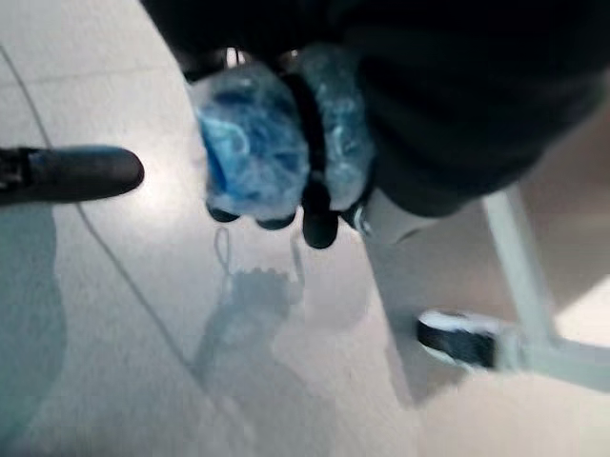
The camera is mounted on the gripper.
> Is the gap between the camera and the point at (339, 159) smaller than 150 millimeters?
Yes
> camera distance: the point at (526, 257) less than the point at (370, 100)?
No
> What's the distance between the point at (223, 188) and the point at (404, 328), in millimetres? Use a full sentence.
The straight-line distance between the point at (223, 188) and the point at (404, 328) is 499 millimeters.
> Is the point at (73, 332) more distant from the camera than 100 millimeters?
Yes
